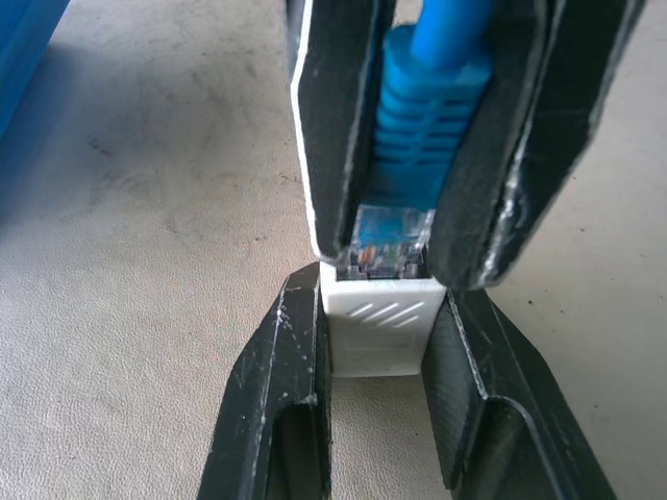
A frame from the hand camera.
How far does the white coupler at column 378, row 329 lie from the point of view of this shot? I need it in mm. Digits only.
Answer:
81
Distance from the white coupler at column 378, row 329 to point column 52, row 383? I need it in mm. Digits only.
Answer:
71
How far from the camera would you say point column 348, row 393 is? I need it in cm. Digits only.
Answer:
8.2
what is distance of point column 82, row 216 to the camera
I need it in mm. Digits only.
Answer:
111
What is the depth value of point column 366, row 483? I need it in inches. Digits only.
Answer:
3.0
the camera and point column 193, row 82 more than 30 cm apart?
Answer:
no
